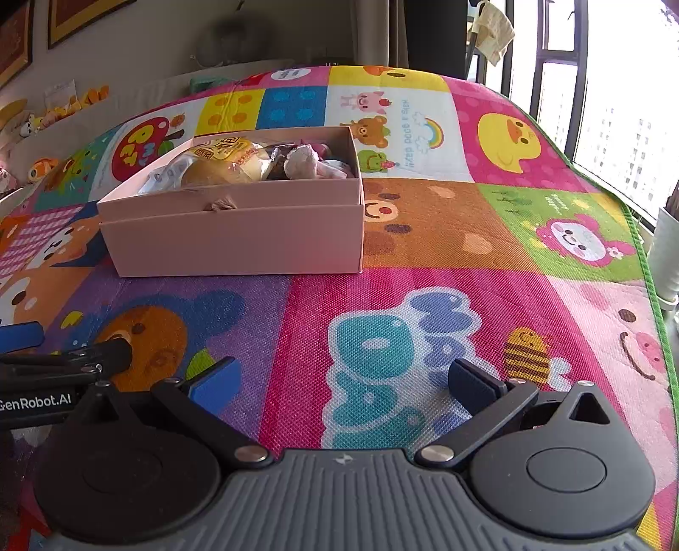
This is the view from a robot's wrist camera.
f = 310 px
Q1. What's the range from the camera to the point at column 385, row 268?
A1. 22.4 cm

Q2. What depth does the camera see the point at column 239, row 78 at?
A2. 88.9 cm

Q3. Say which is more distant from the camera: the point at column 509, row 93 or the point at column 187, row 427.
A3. the point at column 509, row 93

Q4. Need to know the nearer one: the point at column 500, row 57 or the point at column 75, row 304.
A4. the point at column 75, row 304

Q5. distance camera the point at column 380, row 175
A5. 37.8 cm

